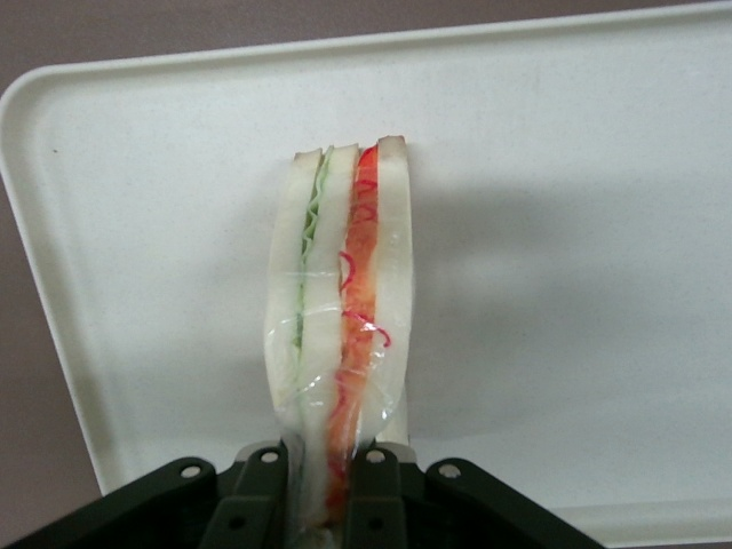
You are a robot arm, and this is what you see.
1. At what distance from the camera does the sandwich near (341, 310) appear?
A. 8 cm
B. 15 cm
B. 15 cm
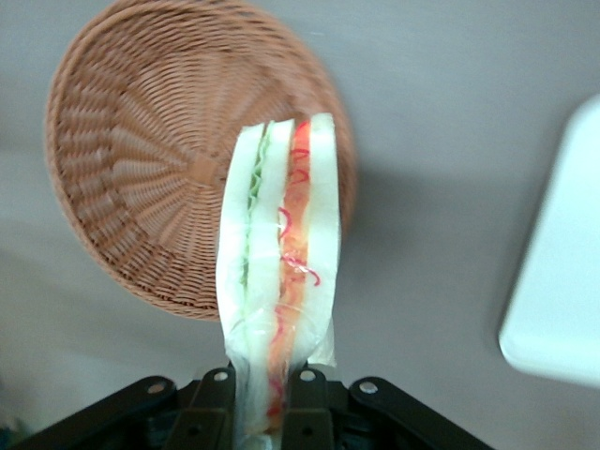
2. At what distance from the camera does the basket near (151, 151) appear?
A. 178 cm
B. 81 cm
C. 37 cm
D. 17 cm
C. 37 cm
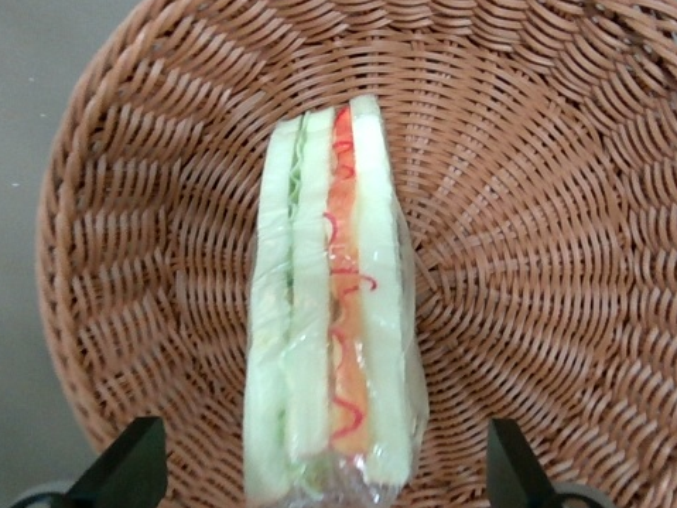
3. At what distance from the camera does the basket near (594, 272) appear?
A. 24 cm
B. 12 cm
A. 24 cm
